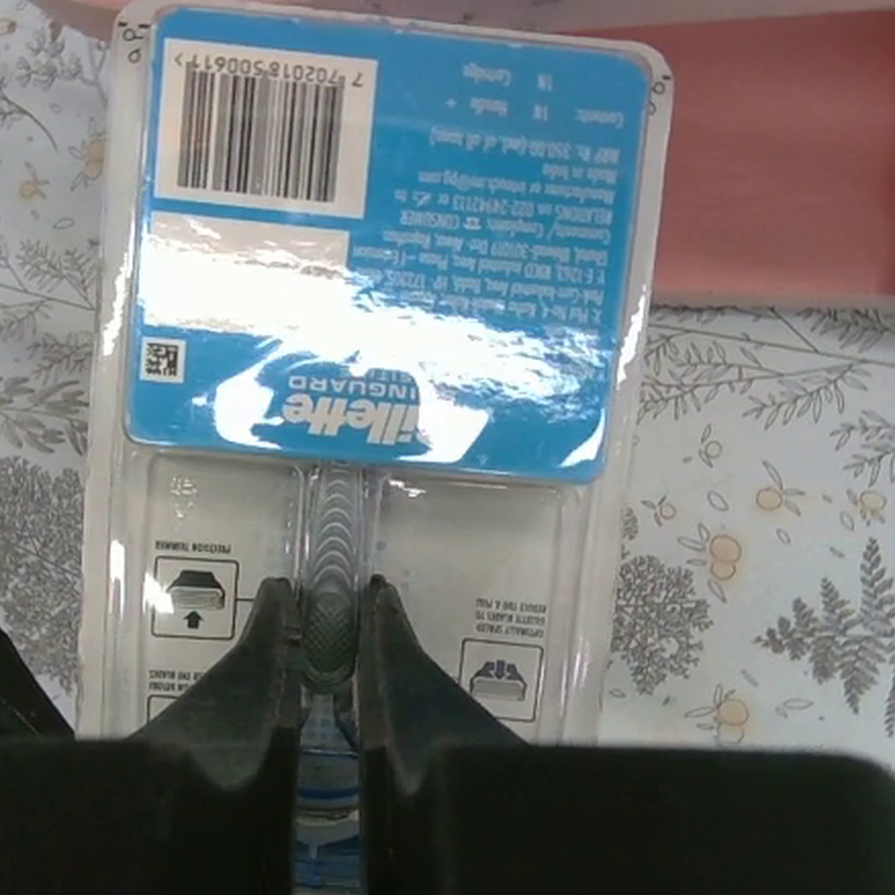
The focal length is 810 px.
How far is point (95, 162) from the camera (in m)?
0.39
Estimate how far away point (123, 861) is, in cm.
4.0
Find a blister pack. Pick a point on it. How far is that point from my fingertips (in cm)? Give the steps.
Where the fingertips would meet: at (336, 602), depth ≈ 14.9 cm
Blister pack: at (381, 225), depth ≈ 13.0 cm
Ahead = object depth - fingertip depth = 13.0 - 14.9 = -1.9 cm
Right of the fingertips ≈ 0.7 cm
Down from the fingertips ≈ -6.4 cm
Straight-line distance = √(ahead² + right² + down²) = √((-1.9)² + 0.7² + (-6.4)²) = 6.7 cm
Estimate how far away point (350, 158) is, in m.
0.13
